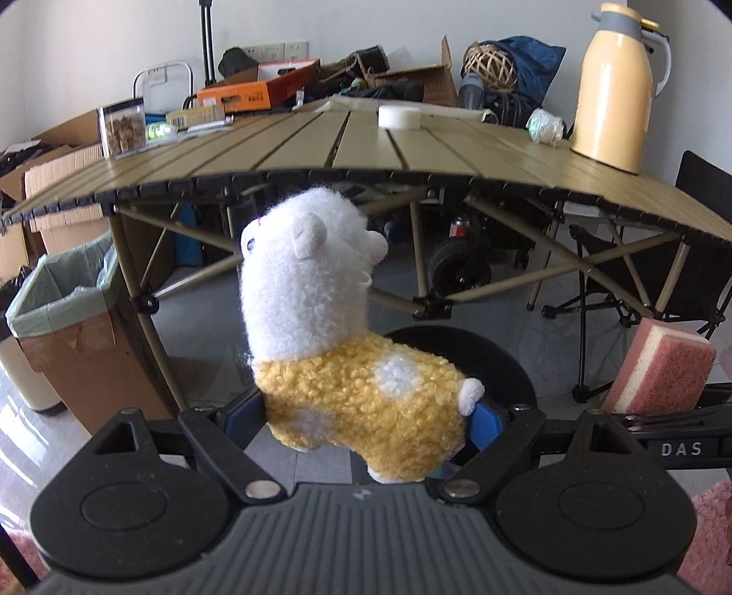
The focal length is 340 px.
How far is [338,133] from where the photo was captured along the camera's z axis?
39.1 cm

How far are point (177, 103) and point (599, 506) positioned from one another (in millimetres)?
1561

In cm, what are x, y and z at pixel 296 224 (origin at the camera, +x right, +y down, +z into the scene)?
(-2.3, -2.8, 11.4)

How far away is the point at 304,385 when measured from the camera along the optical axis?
4.68 inches

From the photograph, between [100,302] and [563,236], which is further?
[563,236]

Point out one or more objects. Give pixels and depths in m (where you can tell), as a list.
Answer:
- plush alpaca (348,366): 0.122 m
- yellow thermos (613,87): 0.353 m
- clear snack jar (121,128)
- crumpled plastic wad (545,126): 0.455 m
- folding chair (686,275)
- white tape roll (398,117): 0.419 m

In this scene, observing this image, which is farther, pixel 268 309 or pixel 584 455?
pixel 268 309

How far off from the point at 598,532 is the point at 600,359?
0.95 metres

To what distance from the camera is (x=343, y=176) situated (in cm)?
24.0

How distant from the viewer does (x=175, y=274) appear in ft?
3.39

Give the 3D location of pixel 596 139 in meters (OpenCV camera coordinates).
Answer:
(0.388, -0.276, 0.422)

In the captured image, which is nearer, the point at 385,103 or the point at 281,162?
the point at 281,162

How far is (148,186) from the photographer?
239 mm

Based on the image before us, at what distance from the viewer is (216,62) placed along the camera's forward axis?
3.243ft

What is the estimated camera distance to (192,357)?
29.55 inches

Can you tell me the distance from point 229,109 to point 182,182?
2.145ft

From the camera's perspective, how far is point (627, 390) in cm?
14.8

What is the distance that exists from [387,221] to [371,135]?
0.93 m
